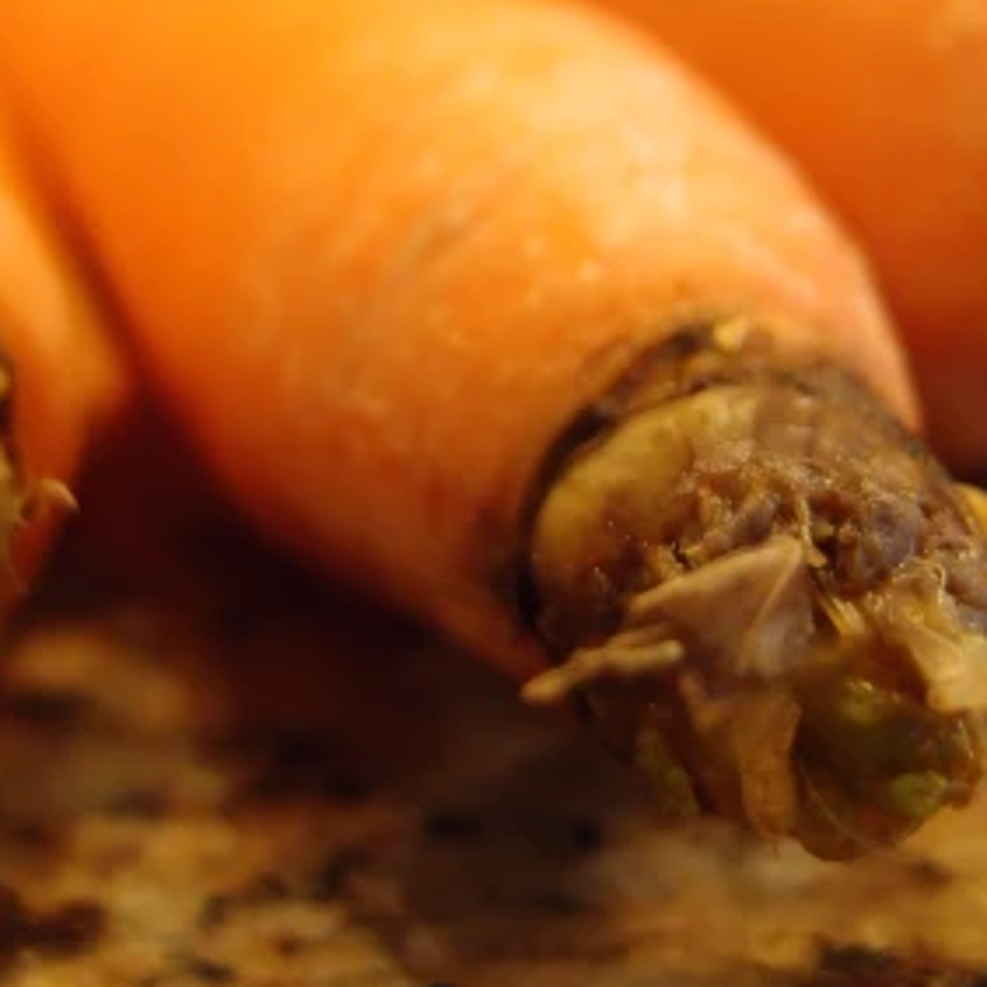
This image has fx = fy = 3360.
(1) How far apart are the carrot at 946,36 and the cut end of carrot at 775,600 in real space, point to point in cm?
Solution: 5.5 cm
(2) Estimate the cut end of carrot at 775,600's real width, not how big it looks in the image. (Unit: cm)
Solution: 1.7 cm
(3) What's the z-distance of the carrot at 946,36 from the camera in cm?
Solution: 17.7 cm
